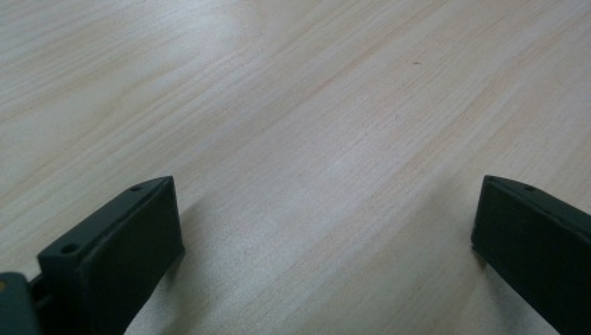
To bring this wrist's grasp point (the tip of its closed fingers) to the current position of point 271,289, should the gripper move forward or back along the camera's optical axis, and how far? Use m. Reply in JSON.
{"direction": "back", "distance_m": 0.018}

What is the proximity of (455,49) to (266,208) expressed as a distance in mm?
114

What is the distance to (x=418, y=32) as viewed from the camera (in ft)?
0.472

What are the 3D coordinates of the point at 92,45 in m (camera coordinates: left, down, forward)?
(0.096, -0.058, 0.141)

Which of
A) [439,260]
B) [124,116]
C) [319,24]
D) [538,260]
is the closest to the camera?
[538,260]

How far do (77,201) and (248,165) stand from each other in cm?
6.2

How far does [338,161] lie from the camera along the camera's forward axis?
11.5cm

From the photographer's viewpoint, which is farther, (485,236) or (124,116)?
(124,116)

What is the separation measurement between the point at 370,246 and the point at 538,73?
4.36 inches

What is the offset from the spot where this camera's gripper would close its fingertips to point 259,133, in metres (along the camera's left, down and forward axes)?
(0.024, -0.021, 0.007)

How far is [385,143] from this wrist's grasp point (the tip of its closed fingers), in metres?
0.031

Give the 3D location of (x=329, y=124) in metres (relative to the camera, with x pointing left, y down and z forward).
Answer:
(-0.014, -0.017, 0.122)

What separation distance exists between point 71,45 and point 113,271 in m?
0.132

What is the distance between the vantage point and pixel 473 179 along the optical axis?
0.111 metres

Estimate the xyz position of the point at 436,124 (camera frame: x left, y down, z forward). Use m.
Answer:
(-0.057, -0.017, 0.122)

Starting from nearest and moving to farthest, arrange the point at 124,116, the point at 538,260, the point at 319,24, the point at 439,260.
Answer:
the point at 538,260, the point at 439,260, the point at 124,116, the point at 319,24

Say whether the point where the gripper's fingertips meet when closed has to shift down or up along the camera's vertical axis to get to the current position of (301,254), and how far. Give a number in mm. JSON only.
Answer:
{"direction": "down", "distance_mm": 21}

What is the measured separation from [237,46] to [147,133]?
0.057m

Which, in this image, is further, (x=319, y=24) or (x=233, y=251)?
(x=319, y=24)

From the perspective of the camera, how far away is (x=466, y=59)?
0.136 m

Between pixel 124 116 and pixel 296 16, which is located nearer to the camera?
pixel 124 116

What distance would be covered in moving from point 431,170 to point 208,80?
0.325ft

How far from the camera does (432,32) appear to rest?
144 mm

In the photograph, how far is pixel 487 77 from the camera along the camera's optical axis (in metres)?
0.131

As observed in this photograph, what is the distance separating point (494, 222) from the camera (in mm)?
81

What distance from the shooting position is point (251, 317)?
92 mm

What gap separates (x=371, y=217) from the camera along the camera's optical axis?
10.6cm
